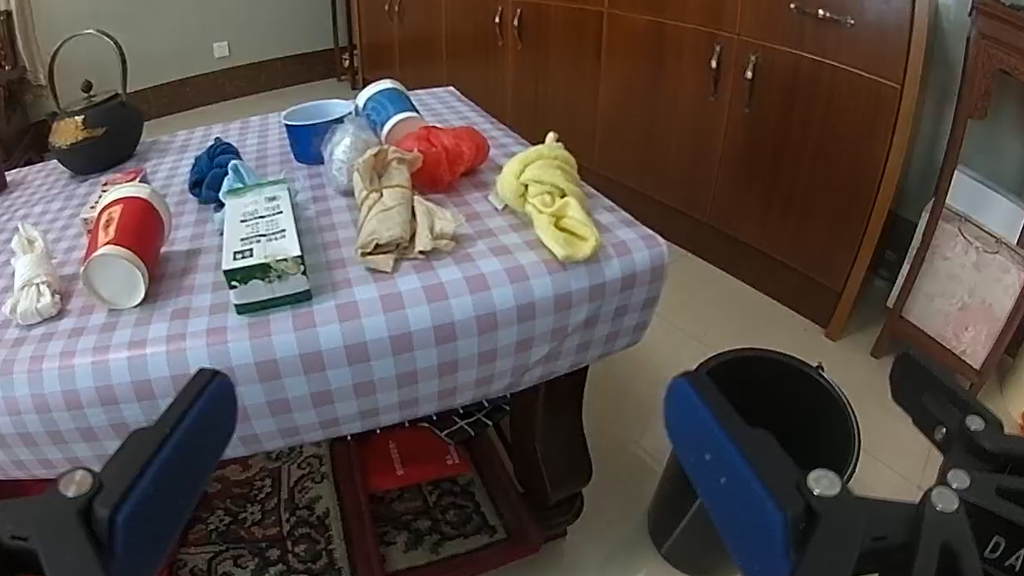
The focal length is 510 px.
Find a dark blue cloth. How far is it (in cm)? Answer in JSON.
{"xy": [212, 166], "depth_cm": 47.0}
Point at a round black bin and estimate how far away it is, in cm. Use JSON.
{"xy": [781, 395], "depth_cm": 53.8}
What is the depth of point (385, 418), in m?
0.35
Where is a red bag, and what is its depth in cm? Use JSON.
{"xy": [452, 151], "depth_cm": 44.5}
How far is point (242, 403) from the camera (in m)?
0.29
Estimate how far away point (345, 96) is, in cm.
253.4
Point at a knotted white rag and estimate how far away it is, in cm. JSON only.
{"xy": [36, 298], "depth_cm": 29.6}
